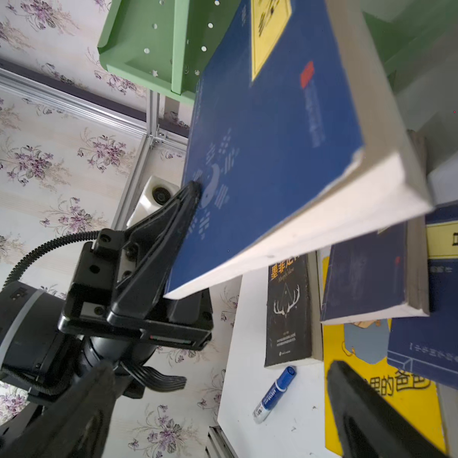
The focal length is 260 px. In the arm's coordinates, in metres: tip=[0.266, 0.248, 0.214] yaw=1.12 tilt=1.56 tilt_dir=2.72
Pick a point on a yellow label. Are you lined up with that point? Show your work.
Yellow label: pixel (263, 39)
Where the gripper would land if it went straight down: right of the image
Gap right in the image ≈ 0.107 m (measured parallel to the ground, though from here the point appears left of the landing spot)
Gap up in the image ≈ 0.089 m
Image right, in the arm's axes = (cos(yaw), sin(yaw)) = (cos(1.12), sin(1.12)) = (0.436, 0.900)
Image up, in the arm's axes = (-sin(yaw), cos(yaw)) = (-0.900, 0.436)
Move = gap right × image right + gap up × image up = 0.107 × (0.436, 0.900) + 0.089 × (-0.900, 0.436) = (-0.033, 0.135) m
New position = tip + move = (0.266, 0.248) + (-0.033, 0.135) = (0.233, 0.383) m
Length of the move = √((-0.033)² + 0.135²) = 0.139 m
Lined up (within 0.02 m)? 0.139 ≥ 0.02, so no
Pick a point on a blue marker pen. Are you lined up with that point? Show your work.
Blue marker pen: pixel (278, 388)
Where the gripper would land if it went straight down: right of the image
Gap right in the image ≈ -0.256 m
Gap up in the image ≈ 0.177 m
Image right, in the arm's axes = (cos(yaw), sin(yaw)) = (cos(1.12), sin(1.12)) = (0.436, 0.900)
Image up, in the arm's axes = (-sin(yaw), cos(yaw)) = (-0.900, 0.436)
Move = gap right × image right + gap up × image up = -0.256 × (0.436, 0.900) + 0.177 × (-0.900, 0.436) = (-0.271, -0.153) m
New position = tip + move = (0.266, 0.248) + (-0.271, -0.153) = (-0.005, 0.095) m
Length of the move = √((-0.271)² + (-0.153)²) = 0.311 m
Lined up (within 0.02 m)? 0.311 ≥ 0.02, so no
